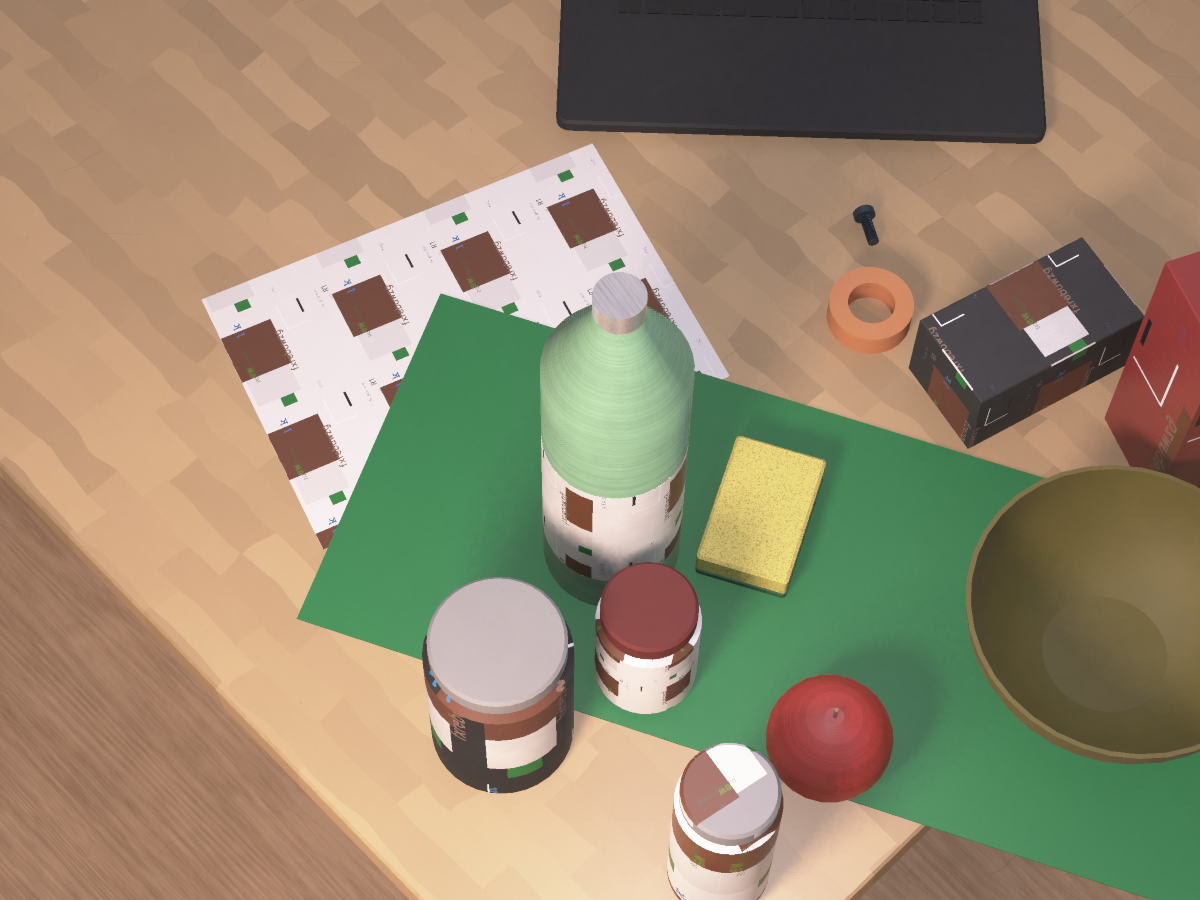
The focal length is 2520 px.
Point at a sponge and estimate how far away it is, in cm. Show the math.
Pixel: (760, 516)
Edges: (738, 584), (781, 448)
Span in pixels = √((781 − 738)² + (584 − 448)²) = 143 px
True span ≈ 9.6 cm
Distance = focal length × true span ÷ span in pixels = 2520 × 9.6 ÷ 143 = 169.2 cm
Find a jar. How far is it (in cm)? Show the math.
Pixel: (500, 684)
Edges: (425, 685), (573, 685)
Span in pixels = 573 − 425 = 148 px
True span ≈ 8.6 cm
Distance = focal length × true span ÷ span in pixels = 2520 × 8.6 ÷ 148 = 146.4 cm
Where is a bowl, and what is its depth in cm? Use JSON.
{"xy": [1095, 612], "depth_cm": 161.3}
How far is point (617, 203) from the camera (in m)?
1.761
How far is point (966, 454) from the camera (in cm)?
167.0
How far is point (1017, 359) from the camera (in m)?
1.631
